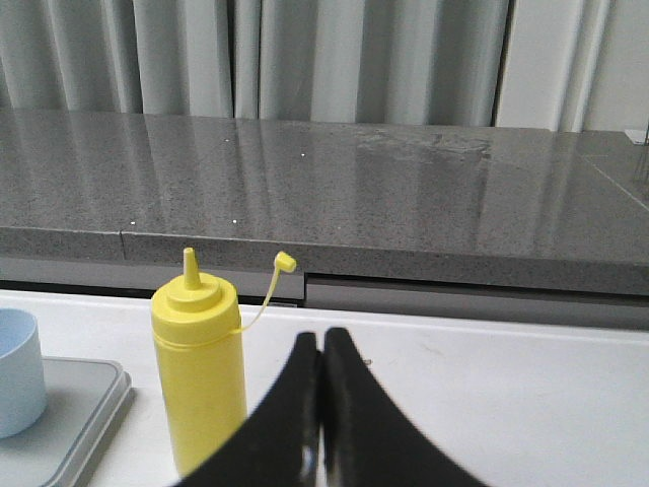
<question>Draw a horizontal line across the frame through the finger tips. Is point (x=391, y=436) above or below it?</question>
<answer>Below.</answer>
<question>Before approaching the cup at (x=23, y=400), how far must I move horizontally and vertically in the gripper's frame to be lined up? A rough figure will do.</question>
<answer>Left by 9 inches; down by 8 inches.</answer>
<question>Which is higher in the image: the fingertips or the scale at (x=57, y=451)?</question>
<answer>The fingertips.</answer>
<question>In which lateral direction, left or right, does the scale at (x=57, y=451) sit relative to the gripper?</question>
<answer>Left.</answer>
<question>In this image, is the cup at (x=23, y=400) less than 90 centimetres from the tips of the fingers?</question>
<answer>Yes.</answer>
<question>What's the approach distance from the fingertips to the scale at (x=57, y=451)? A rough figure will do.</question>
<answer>8 inches.</answer>
